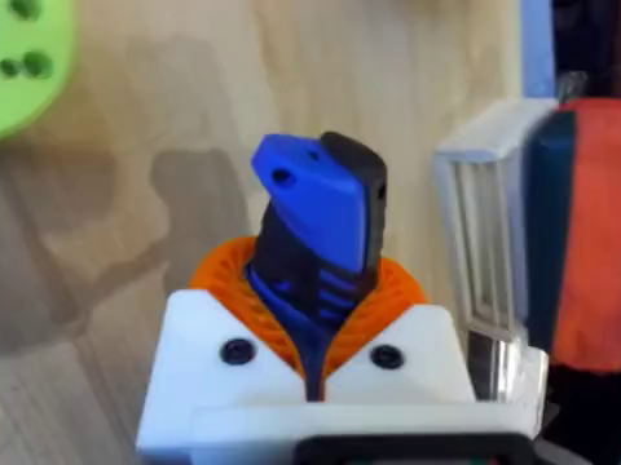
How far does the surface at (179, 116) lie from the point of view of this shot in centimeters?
That's 21.5 centimeters.

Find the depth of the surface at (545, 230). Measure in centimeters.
The surface at (545, 230) sits about 37.5 centimeters away.

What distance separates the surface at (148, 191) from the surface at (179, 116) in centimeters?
Roughly 3.7 centimeters in a straight line.

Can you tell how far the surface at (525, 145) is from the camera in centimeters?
I'd say 35.8 centimeters.

